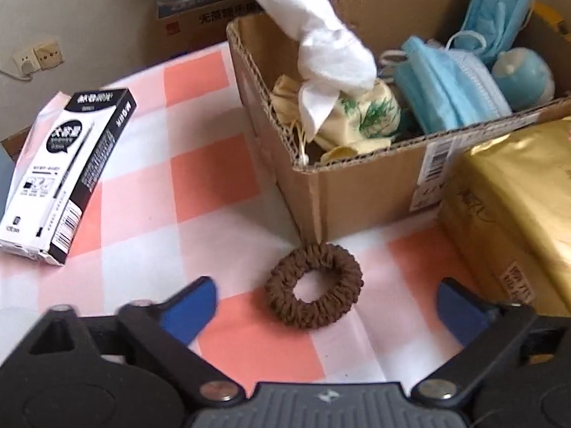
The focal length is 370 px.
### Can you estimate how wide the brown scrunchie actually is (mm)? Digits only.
46

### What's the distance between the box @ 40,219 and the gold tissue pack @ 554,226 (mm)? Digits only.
289

